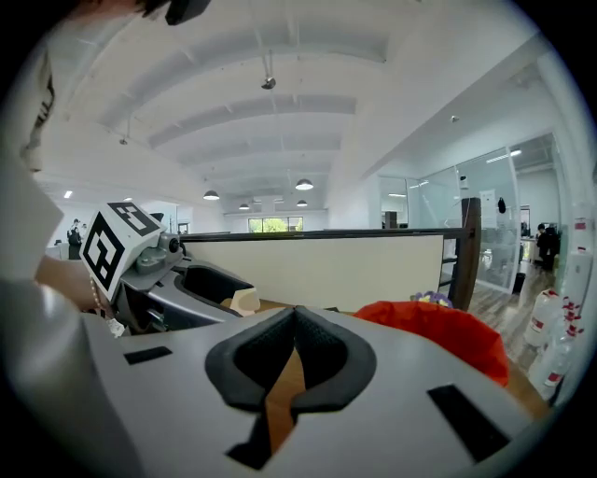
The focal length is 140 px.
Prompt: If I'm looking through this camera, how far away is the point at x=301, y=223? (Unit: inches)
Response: That's 219.8 inches.

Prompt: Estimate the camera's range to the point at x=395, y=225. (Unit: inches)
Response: Roughly 80.3 inches.

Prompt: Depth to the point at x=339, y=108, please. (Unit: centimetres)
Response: Estimated at 244.2 centimetres.

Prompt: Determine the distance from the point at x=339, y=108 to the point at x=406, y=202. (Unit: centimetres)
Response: Around 289.3 centimetres.

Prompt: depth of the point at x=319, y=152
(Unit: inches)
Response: About 157.8 inches.

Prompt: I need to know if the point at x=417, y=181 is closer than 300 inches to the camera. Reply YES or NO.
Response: YES

